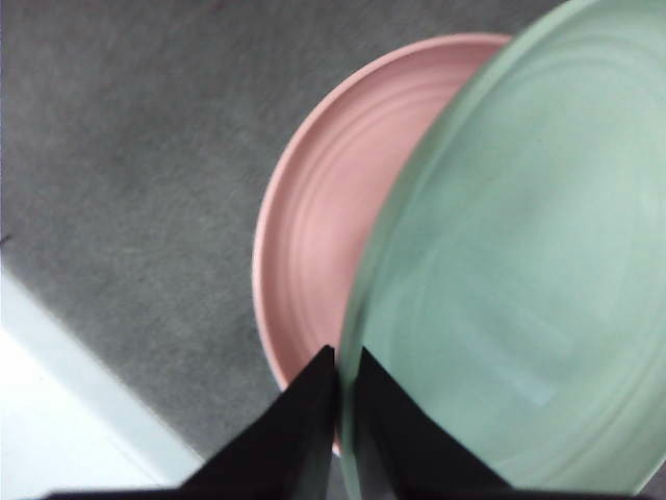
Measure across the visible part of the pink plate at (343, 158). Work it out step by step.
True size ≈ 14.6 cm
Opposite edges: (261, 338), (426, 39)
Size in the image = sqrt((426 - 261)^2 + (338 - 39)^2) = 342 px
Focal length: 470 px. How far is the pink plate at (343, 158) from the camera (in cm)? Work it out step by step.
Depth = focal length * true size / size in the image = 470 * 14.6 / 342 = 20.1 cm
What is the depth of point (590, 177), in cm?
14.7
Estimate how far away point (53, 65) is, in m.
0.200
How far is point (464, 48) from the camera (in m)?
0.209
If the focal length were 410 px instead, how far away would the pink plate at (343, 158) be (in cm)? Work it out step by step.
Depth = focal length * true size / size in the image = 410 * 14.6 / 342 = 17.5 cm
